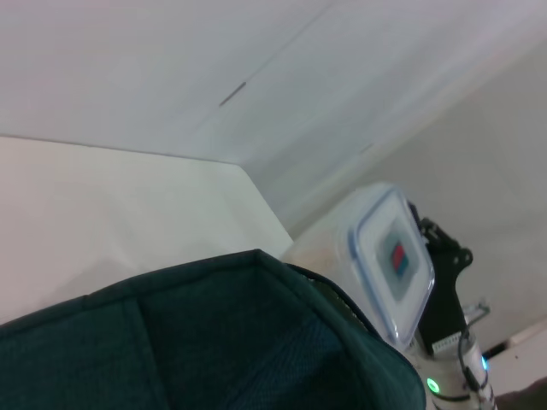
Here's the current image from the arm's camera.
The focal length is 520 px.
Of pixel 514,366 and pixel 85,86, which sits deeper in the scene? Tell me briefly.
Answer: Depth comparison of pixel 514,366 and pixel 85,86: the farther is pixel 514,366.
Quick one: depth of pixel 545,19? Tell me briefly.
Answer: The range from the camera to pixel 545,19 is 46.4 inches.
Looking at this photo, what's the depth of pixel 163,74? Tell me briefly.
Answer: From where the picture was taken, pixel 163,74 is about 20.4 inches away.
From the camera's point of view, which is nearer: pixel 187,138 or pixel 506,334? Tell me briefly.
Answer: Comparing how far pixel 187,138 and pixel 506,334 are from the camera, the nearer is pixel 187,138.
